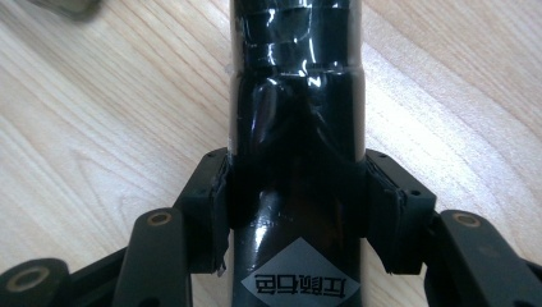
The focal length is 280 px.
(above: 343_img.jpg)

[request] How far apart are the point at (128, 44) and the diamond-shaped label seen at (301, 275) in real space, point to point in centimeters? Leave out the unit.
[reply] 11.8
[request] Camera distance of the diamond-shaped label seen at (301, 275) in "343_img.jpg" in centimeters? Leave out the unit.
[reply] 7.5
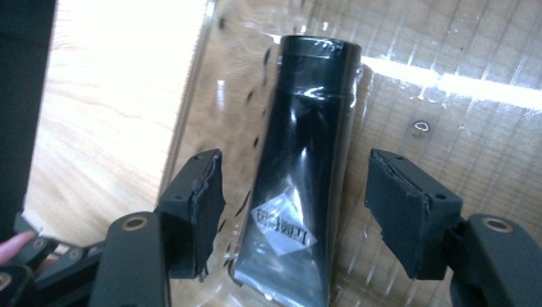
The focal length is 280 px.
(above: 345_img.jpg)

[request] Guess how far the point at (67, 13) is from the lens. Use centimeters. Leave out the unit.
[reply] 25.1
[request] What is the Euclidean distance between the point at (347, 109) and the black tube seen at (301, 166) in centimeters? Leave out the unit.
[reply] 3.4
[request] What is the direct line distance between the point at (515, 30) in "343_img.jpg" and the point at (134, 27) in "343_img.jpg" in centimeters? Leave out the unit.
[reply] 15.5
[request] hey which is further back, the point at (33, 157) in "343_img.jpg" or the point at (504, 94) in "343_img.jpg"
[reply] point at (33, 157) in "343_img.jpg"
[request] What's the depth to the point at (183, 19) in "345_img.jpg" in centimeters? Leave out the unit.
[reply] 19.3
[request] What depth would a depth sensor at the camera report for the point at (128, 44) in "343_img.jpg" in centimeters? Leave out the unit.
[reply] 12.3
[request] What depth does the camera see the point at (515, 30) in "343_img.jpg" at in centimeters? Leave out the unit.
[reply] 10.6
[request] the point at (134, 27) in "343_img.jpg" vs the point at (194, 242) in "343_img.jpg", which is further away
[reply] point at (134, 27) in "343_img.jpg"
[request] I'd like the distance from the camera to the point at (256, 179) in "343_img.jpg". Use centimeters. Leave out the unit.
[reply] 7.6
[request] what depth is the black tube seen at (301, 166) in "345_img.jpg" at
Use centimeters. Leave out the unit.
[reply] 13.2
